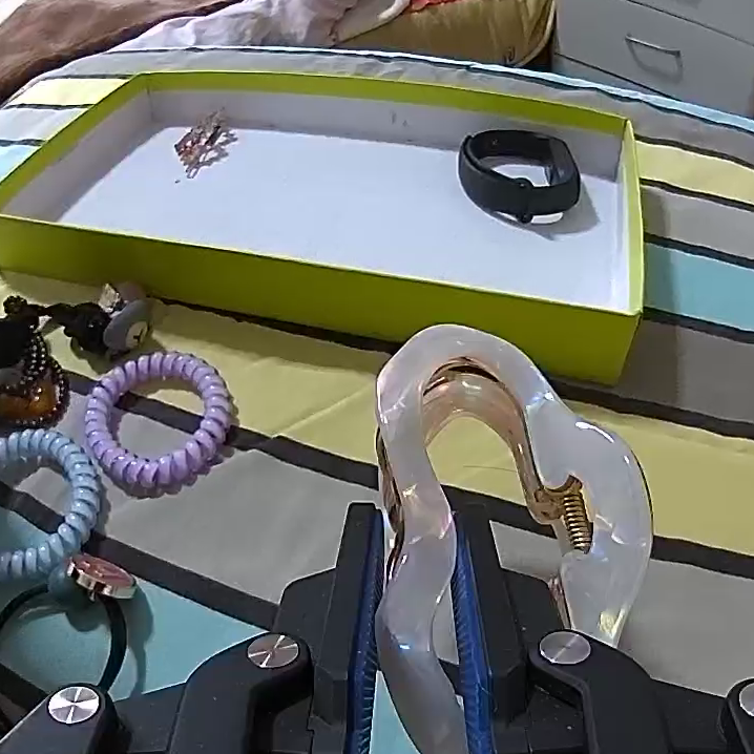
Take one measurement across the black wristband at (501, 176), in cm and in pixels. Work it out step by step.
Actual size ≈ 5.4 cm
Endpoints: (459, 176), (579, 176)
Apparent size = 579 - 459 = 120 px
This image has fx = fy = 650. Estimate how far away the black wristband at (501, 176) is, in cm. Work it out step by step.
Depth = focal length * actual size / apparent size = 650 * 5.4 / 120 = 29.3 cm
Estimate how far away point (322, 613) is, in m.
0.084
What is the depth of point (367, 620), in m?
0.084
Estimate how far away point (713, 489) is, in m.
0.187
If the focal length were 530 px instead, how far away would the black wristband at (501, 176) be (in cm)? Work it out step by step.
Depth = focal length * actual size / apparent size = 530 * 5.4 / 120 = 23.9 cm
